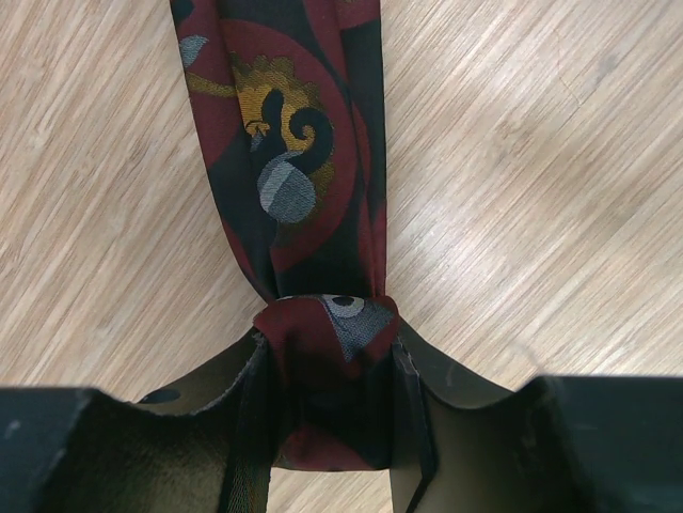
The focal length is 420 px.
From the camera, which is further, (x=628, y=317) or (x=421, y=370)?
(x=628, y=317)

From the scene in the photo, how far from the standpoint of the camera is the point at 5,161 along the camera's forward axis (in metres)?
0.135

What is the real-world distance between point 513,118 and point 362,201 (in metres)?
0.056

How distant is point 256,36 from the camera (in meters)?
0.119

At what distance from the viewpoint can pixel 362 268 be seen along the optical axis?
13.5 centimetres

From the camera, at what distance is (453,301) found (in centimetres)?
15.1

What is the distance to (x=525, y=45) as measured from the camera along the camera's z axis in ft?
0.415

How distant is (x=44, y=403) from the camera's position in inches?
1.35

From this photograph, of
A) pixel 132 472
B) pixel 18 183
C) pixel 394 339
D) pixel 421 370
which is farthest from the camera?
pixel 18 183

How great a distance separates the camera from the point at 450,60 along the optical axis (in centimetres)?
12.8

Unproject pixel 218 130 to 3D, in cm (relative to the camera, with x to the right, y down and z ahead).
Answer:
(-3.8, -4.0, 12.9)

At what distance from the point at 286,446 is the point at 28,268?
0.359 ft

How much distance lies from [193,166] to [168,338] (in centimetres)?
6.4

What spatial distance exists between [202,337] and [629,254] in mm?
155

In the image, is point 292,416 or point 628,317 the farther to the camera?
point 628,317

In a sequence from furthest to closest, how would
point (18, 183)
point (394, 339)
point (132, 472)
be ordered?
point (18, 183) → point (394, 339) → point (132, 472)

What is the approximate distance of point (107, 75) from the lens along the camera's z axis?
128 millimetres

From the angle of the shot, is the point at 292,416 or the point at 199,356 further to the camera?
the point at 199,356

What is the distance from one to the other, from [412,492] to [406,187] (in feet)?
0.298

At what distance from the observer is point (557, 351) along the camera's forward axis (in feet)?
0.512

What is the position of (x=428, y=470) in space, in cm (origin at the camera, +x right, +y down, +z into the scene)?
(1.4, 3.5, 7.0)

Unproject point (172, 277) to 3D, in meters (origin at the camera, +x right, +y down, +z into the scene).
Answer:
(-0.060, 0.006, 0.147)

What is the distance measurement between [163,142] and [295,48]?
0.168 feet
